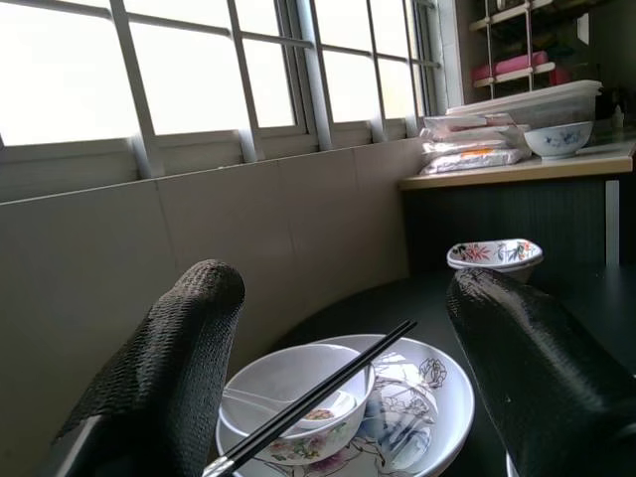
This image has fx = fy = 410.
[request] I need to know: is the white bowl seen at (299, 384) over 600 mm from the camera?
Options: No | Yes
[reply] No
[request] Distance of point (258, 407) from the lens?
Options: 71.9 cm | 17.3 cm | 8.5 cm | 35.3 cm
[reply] 35.3 cm
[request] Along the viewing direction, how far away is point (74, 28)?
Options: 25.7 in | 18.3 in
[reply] 18.3 in
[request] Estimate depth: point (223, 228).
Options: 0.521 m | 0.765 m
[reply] 0.521 m
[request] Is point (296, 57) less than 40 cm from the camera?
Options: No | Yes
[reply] No
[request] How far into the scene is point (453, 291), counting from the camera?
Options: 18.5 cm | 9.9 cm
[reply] 9.9 cm
